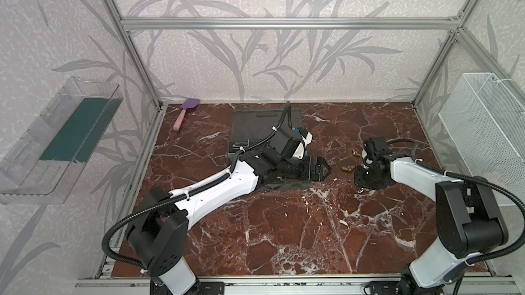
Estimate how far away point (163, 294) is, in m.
0.751
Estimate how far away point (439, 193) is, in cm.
50.5
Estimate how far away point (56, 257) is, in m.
0.716
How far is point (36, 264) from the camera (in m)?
0.659
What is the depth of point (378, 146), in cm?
79.0
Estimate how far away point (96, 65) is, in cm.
88.0
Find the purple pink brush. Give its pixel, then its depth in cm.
(190, 103), 124.9 cm
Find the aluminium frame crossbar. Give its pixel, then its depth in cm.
(130, 24), 96.2 cm
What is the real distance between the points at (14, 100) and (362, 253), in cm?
97.8
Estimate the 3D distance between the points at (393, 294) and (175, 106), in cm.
107.4
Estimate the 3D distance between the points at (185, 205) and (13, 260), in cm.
46.7
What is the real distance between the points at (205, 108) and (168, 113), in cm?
16.5
